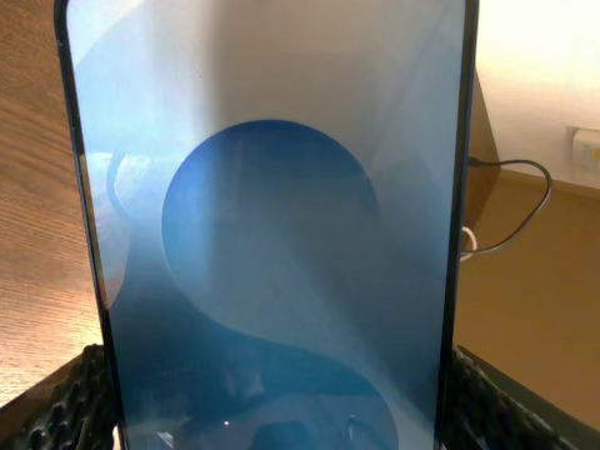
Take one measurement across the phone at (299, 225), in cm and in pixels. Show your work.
Actual size ≈ 7.5 cm
Edge pixels: (86, 225), (459, 225)
Size in pixels = 459 − 86 = 373 px
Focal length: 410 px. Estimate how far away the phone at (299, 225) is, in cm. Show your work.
Depth = focal length × actual size ÷ size in pixels = 410 × 7.5 ÷ 373 = 8.2 cm
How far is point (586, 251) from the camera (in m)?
0.770
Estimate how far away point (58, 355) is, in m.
0.272
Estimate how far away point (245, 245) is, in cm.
8.4
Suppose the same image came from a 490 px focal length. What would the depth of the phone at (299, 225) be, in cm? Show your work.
Depth = focal length × actual size ÷ size in pixels = 490 × 7.5 ÷ 373 = 9.9 cm
